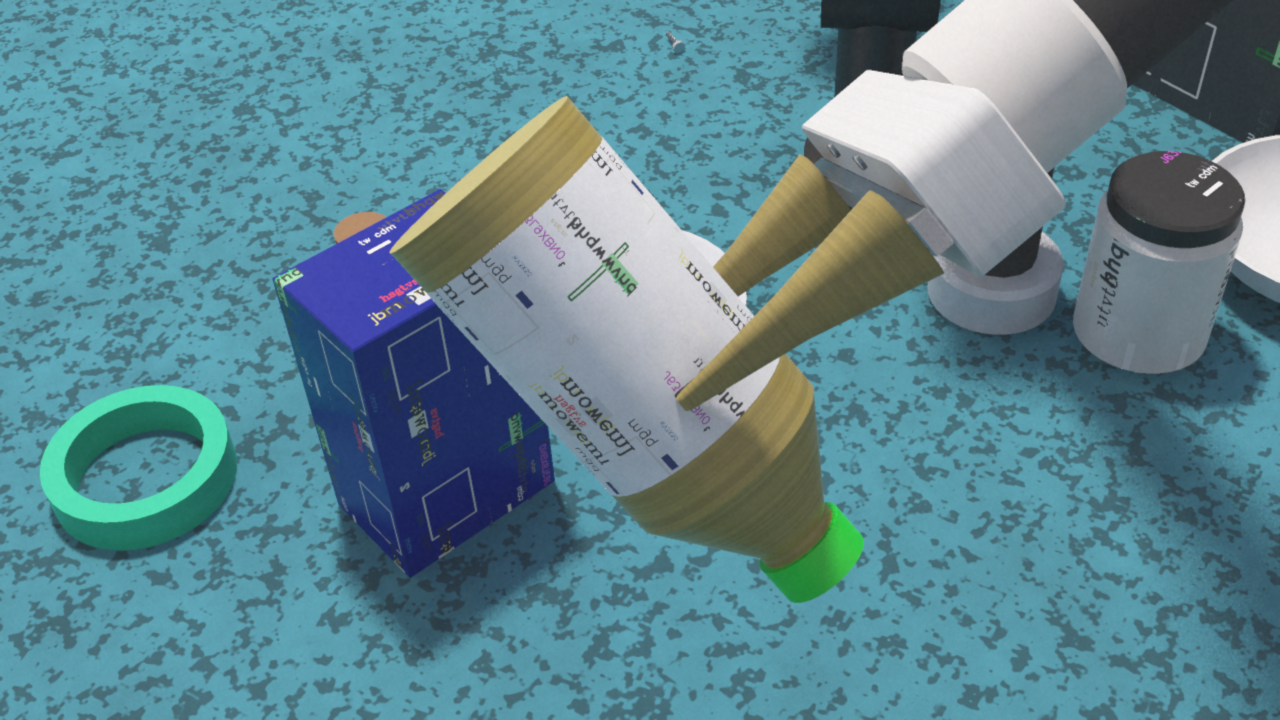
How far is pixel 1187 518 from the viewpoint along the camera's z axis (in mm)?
768

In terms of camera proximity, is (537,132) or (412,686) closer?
(537,132)

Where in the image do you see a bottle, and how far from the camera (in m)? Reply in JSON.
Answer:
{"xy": [624, 348], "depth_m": 0.390}

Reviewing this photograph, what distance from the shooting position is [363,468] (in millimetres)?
725

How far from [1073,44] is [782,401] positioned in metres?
0.124

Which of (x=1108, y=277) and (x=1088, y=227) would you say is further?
(x=1088, y=227)

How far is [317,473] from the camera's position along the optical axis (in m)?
0.817

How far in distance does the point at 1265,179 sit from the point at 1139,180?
19.1 centimetres

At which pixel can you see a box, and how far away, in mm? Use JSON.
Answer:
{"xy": [406, 400], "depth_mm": 686}

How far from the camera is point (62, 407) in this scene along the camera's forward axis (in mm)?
863

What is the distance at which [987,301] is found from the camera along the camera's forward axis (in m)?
0.852

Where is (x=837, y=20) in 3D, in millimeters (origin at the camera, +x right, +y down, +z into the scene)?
(117, -202, 864)

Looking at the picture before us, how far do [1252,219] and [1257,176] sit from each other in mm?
30

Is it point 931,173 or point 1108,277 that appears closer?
point 931,173

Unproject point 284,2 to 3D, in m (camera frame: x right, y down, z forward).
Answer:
(-0.291, -0.292, 1.187)

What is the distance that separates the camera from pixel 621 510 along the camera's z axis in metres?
0.788

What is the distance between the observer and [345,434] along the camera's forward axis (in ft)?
2.360

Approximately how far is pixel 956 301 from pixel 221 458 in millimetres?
433

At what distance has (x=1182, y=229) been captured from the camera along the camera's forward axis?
768 millimetres
